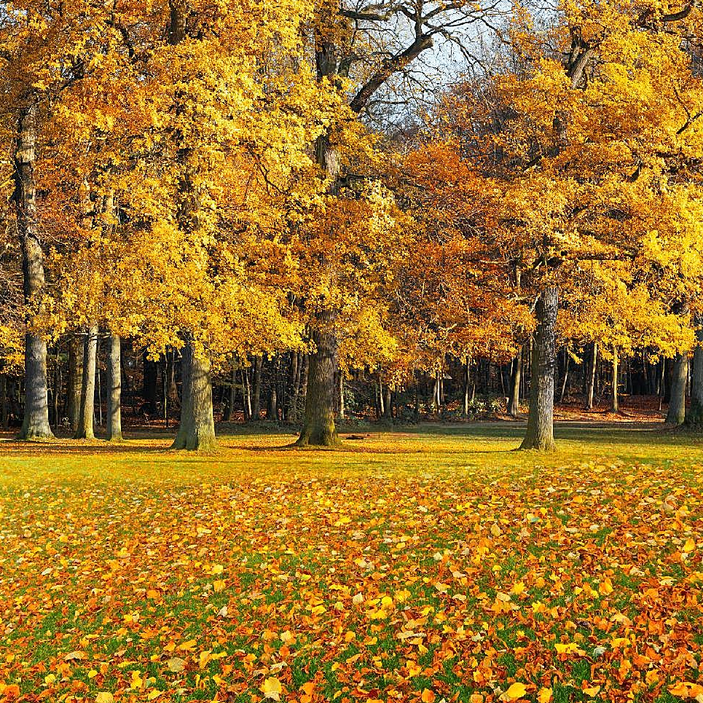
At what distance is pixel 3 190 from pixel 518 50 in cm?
1959

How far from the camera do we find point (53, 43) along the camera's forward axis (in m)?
17.1

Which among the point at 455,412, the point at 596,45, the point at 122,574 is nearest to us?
the point at 122,574

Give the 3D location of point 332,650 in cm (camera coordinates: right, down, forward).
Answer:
(-15, 236, 613)

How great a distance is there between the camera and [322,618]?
6830 mm

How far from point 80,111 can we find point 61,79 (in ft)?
7.82

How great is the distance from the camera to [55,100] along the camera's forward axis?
1954 centimetres

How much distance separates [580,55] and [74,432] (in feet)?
69.5

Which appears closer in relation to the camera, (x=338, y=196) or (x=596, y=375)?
(x=338, y=196)

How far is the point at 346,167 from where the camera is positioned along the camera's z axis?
22.1 meters

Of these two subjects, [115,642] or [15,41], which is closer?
[115,642]

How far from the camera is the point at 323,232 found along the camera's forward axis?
19259mm

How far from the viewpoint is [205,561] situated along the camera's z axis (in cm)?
909

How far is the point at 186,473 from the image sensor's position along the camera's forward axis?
52.1ft

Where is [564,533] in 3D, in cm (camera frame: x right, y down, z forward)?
(228, 195, 823)

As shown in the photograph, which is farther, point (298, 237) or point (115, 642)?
point (298, 237)

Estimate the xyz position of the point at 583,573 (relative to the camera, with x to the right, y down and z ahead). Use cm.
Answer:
(207, 198, 686)

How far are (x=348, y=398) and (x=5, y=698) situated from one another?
3969 cm

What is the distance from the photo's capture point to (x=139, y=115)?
1672 cm

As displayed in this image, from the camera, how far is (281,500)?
39.7 ft

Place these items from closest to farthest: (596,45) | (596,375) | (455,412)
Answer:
(596,45), (455,412), (596,375)

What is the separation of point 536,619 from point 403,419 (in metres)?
34.1

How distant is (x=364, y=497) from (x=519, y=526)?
3.38 meters
